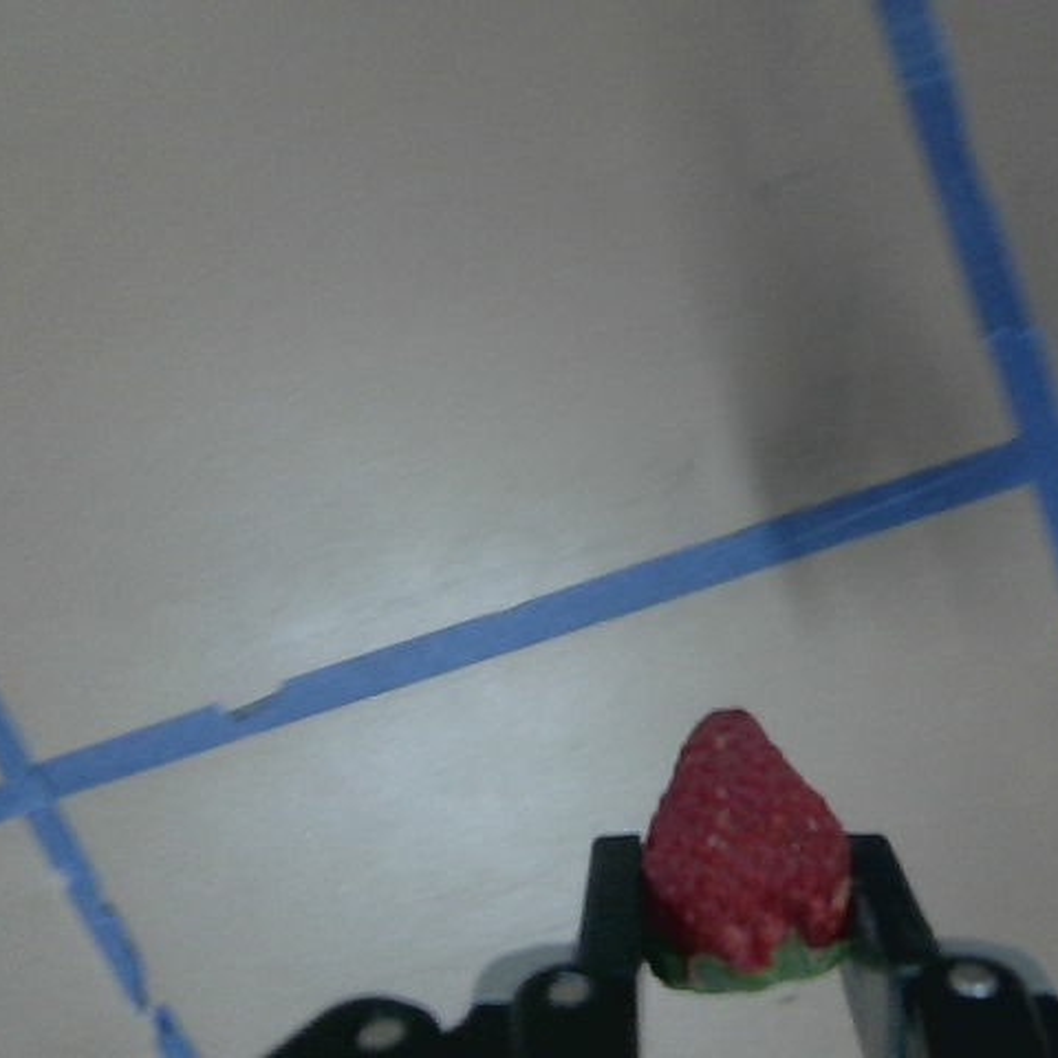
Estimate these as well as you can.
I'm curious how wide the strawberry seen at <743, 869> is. 1.1 inches
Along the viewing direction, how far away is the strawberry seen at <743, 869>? 5.1 inches
